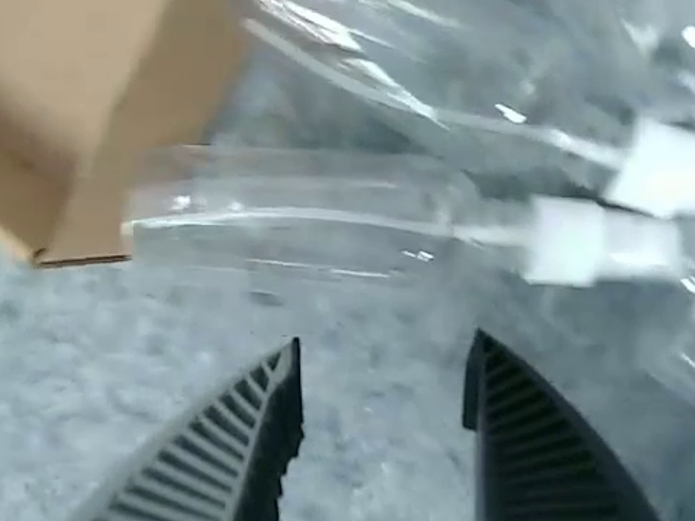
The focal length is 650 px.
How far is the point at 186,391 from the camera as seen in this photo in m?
0.23

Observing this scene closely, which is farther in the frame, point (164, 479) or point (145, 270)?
point (145, 270)

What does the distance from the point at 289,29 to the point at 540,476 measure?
15.8 centimetres

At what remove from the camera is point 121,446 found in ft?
0.82

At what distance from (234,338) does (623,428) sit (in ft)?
0.41

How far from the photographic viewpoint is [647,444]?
18.1 centimetres

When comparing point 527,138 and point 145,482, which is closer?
point 145,482

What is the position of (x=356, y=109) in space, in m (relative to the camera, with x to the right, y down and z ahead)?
(0.003, -0.046, 0.200)

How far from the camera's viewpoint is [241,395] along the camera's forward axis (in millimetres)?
111

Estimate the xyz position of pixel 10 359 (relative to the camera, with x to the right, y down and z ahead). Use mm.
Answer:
(-133, 39, 263)

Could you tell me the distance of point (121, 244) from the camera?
216 mm

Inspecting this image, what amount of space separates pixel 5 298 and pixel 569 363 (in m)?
0.21

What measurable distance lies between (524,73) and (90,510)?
0.502 ft

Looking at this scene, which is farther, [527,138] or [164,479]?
[527,138]

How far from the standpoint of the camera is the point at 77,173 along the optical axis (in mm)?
261

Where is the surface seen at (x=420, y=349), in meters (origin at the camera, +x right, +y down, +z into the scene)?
(0.022, 0.027, 0.198)

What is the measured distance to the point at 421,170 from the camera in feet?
0.64

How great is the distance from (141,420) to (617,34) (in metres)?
0.20

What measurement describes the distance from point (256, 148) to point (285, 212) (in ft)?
0.07

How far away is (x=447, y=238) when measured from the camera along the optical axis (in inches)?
7.57

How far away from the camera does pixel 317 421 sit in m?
0.21
